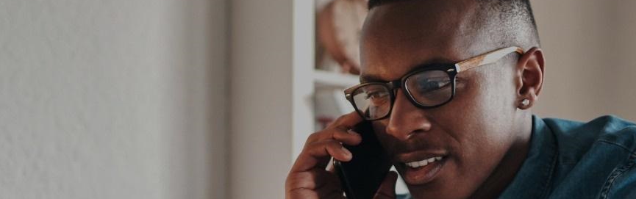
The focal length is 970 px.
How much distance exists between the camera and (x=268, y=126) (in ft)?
7.08

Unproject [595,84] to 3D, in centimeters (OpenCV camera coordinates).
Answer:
(92, -5, 320)

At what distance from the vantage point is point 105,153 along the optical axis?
198cm

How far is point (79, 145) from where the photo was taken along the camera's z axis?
193 cm

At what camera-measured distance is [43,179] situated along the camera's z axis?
73.7 inches

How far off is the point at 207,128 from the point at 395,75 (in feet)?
2.89

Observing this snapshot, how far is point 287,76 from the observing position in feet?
6.97

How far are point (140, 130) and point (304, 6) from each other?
1.46 ft

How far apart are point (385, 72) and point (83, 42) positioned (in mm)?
801

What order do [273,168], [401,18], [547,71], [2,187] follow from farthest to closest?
[547,71] > [273,168] > [2,187] > [401,18]

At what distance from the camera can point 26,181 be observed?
1843 millimetres

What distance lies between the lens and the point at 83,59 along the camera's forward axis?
1943 millimetres

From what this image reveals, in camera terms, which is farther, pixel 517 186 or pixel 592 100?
pixel 592 100

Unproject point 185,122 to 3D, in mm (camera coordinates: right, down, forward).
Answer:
(-287, 51, 2125)

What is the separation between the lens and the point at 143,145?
205 cm

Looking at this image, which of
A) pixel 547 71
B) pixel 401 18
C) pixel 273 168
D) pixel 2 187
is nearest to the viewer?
pixel 401 18

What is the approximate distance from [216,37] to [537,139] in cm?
95

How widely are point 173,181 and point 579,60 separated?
159cm

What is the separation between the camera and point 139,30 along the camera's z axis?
2045mm

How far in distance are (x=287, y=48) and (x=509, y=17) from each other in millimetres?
768

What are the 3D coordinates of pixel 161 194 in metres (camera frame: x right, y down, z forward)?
(-0.33, 0.20, 2.07)

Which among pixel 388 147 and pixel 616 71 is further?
pixel 616 71

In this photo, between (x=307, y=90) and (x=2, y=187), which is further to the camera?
(x=307, y=90)
